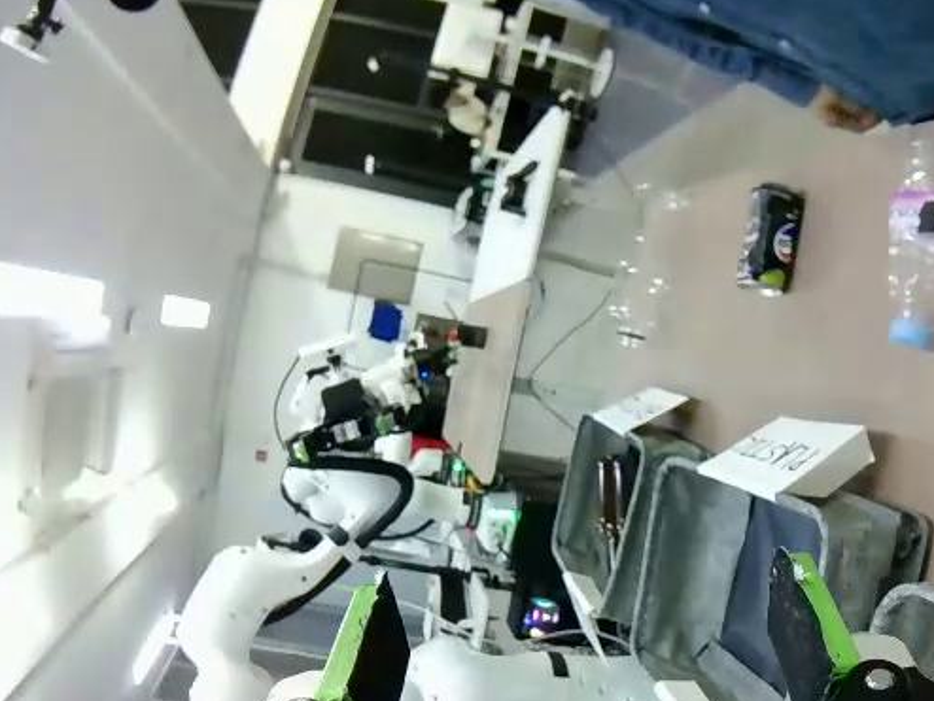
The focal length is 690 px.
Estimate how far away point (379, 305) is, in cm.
470.8
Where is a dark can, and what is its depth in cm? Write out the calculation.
Location: (776, 206)
Edge pixels: (745, 234), (796, 244)
Size in the image = √((796 − 745)² + (244 − 234)²) = 52 px
True size ≈ 5.3 cm
Distance = focal length × true size / size in the image = 690 × 5.3 / 52 = 70.3 cm
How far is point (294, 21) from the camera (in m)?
3.763
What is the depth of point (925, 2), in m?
0.383
